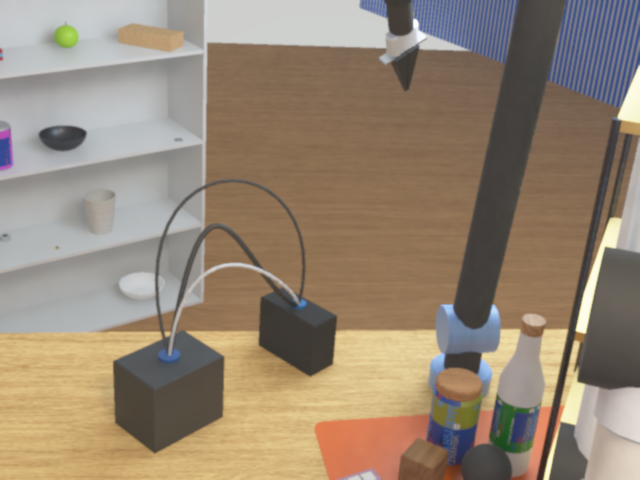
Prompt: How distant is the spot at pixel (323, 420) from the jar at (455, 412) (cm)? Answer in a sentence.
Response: Going straight from the jar at (455, 412) to the spot at pixel (323, 420) covers 22 cm.

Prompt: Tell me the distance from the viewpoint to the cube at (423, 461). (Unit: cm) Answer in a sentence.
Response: The photo places the cube at (423, 461) at a depth of 127 cm.

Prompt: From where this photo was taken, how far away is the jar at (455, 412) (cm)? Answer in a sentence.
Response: Relative to the camera, the jar at (455, 412) sits at a depth of 129 cm.

